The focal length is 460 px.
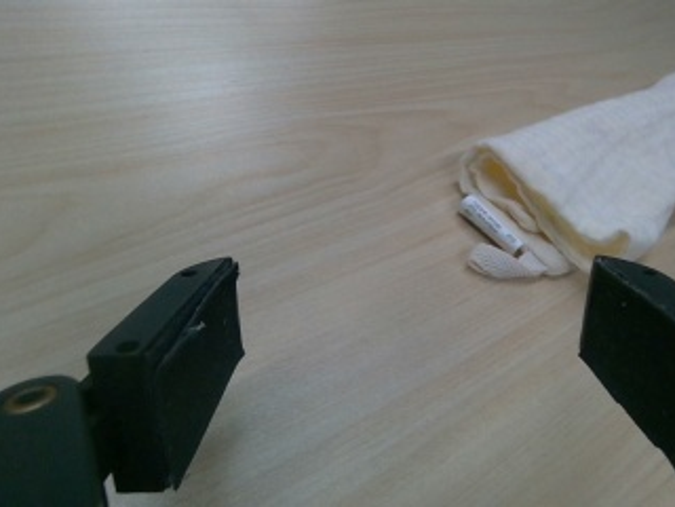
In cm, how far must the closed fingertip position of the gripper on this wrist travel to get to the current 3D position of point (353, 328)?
4.2

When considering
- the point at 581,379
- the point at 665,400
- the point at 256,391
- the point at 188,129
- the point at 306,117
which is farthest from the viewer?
the point at 306,117

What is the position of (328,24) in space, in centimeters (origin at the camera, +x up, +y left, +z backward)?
(13.2, 0.5, -26.4)

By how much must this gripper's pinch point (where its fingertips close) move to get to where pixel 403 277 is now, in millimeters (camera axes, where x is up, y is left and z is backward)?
(-1, -7, -53)

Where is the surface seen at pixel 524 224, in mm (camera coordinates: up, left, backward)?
(12, -81, -194)

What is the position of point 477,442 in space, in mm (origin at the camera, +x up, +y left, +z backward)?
(-57, -42, -135)

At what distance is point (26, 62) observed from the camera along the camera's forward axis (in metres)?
0.190

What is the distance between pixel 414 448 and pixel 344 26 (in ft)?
0.766

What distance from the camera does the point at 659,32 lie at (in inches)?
15.66

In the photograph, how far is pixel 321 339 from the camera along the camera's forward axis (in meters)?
0.144

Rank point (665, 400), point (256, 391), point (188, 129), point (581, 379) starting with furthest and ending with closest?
1. point (188, 129)
2. point (581, 379)
3. point (256, 391)
4. point (665, 400)

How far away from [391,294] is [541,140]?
0.110m

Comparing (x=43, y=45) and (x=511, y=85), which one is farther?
(x=511, y=85)

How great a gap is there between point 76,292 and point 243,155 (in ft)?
0.259

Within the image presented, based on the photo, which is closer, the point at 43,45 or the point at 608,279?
the point at 608,279

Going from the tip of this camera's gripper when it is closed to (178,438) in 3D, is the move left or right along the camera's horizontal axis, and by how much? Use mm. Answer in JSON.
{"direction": "left", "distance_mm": 41}

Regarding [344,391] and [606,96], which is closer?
[344,391]

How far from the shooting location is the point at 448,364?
0.148m

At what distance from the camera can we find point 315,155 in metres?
0.194

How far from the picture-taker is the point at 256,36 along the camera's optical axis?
0.238 m

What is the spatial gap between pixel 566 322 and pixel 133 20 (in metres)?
0.236

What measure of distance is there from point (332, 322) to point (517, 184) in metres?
0.104

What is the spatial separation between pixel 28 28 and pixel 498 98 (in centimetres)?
23.1

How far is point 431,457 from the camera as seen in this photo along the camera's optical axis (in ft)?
0.425

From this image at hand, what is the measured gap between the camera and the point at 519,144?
0.652 feet

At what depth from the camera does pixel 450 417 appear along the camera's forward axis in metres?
0.138

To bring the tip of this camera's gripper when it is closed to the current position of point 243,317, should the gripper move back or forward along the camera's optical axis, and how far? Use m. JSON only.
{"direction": "forward", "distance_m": 0.031}
